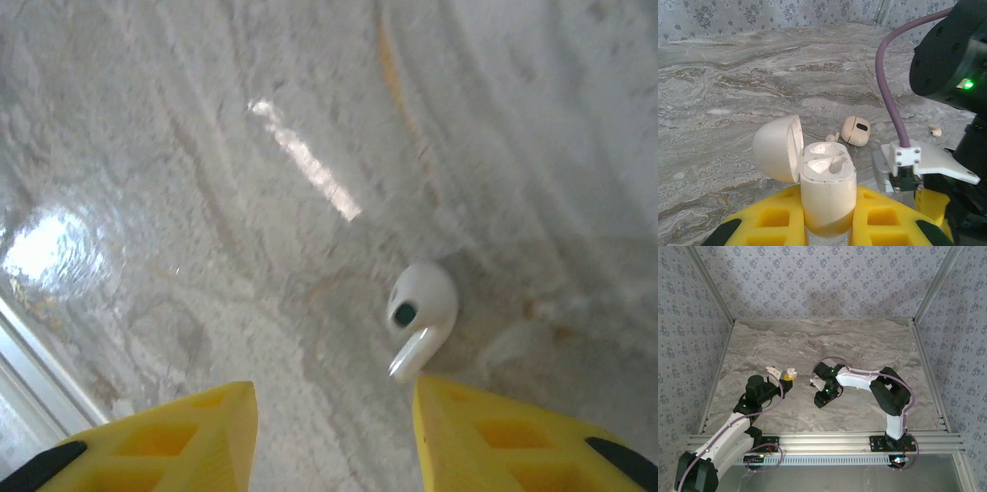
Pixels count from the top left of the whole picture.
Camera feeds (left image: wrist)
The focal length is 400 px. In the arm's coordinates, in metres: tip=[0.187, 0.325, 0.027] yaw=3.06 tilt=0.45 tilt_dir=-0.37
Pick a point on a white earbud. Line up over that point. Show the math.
White earbud: pixel (421, 312)
Where the gripper would land: (357, 364)
Offset right in the picture ~ 0.017 m
Offset up in the picture ~ 0.022 m
Picture right, in the arm's axes = (cos(yaw), sin(yaw)) = (cos(3.06), sin(3.06)) = (-0.997, 0.082)
Picture up, in the arm's axes = (-sin(yaw), cos(yaw)) = (-0.082, -0.997)
Move = offset right * picture right + offset up * picture up = 0.017 * (-0.997, 0.082) + 0.022 * (-0.082, -0.997) = (-0.019, -0.021) m
New position = tip + move = (0.187, 0.325) + (-0.019, -0.021) = (0.168, 0.304) m
Length of the move = sqrt((-0.019)**2 + (-0.021)**2) = 0.028 m
Lined up already (within 0.02 m)? 0.028 >= 0.02, so no
